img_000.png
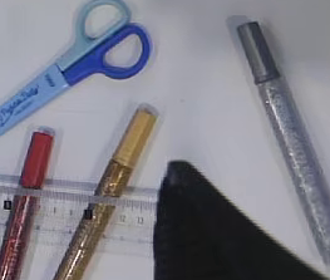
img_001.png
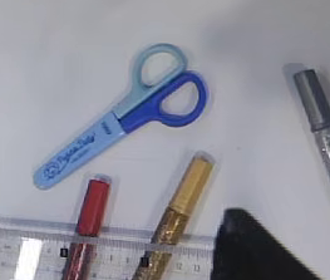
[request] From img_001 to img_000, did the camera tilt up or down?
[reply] Down
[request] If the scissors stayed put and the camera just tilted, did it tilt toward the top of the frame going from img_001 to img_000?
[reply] No
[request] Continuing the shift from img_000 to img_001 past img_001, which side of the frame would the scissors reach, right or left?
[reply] Right
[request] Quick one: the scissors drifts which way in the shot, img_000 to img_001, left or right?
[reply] Right
